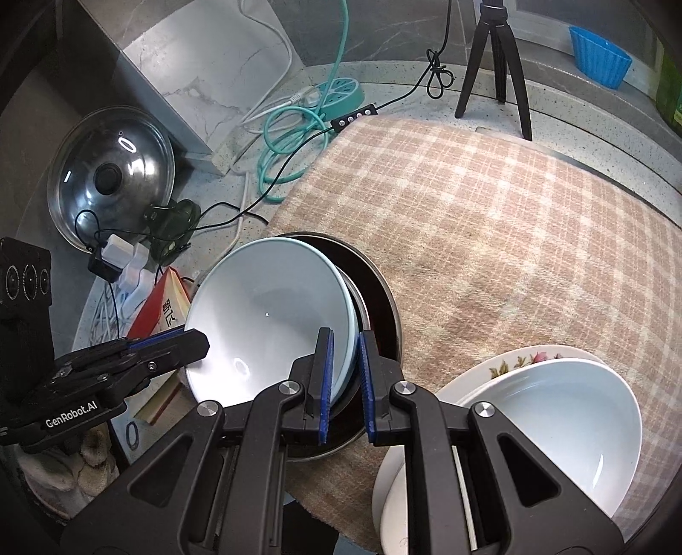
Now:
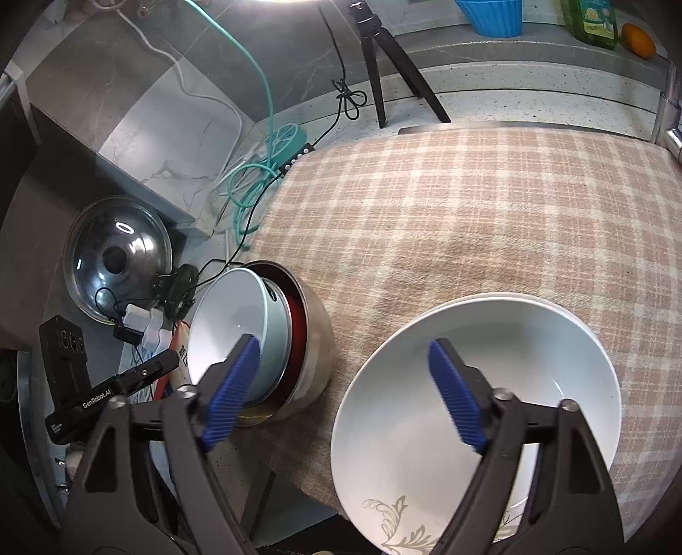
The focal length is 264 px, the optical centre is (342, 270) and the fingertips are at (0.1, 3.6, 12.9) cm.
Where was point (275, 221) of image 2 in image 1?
[321, 181]
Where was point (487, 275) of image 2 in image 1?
[559, 323]
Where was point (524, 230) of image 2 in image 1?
[596, 287]
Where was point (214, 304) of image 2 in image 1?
[242, 271]
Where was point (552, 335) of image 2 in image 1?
[609, 402]
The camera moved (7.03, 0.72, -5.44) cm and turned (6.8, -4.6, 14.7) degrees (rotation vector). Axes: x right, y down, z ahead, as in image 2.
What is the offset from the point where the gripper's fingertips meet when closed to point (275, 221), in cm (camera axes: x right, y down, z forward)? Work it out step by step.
Match in image 1: (321, 181)
Lens distortion: small
With the camera's turn undone = (321, 181) rotated by (-6.8, 4.6, -14.7) degrees = (325, 220)
Parallax in x = 325 - 275 = 50 px
Pixels from centre = 325 - 342 = -17 px
Depth = (focal length * move right - pixels from centre * move ahead) / parallax = (264 * 7.03 - (-17) * (-5.44)) / 50 = (1855.92 - 92.48) / 50 = 1763.44 / 50 = 35.3 cm
Right of the camera: about -9.3 cm
Down from the camera: about -6.7 cm
Offset = (right, down, depth) - fingertips = (-9.3, -6.7, 35.3) - (0.1, 3.6, 12.9) = (-9.4, -10.3, 22.4) cm
Is that point where the fingertips would close? no
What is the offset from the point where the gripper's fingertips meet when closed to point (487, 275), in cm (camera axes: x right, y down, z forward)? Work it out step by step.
Match in image 1: (559, 323)
Lens distortion: too large to triangulate
Estimated depth: about 18.4 cm
Right of the camera: about 11.4 cm
Down from the camera: about 0.4 cm
Offset = (right, down, depth) - fingertips = (11.4, 0.4, 18.4) - (0.1, 3.6, 12.9) = (11.3, -3.2, 5.5) cm
Is that point where the fingertips would close? no
